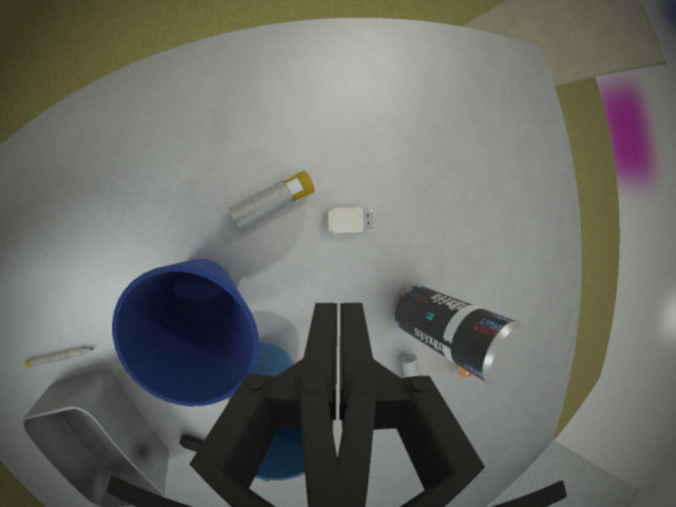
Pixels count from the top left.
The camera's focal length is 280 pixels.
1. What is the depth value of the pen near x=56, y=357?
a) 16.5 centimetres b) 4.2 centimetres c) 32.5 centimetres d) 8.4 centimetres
a
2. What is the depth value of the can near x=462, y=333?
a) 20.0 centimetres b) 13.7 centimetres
a
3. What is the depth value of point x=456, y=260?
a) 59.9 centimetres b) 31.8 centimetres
b
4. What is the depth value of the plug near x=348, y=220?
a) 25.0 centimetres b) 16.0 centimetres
a
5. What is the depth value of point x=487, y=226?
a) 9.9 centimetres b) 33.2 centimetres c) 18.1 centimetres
b
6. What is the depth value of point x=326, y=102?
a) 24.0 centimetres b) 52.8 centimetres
a
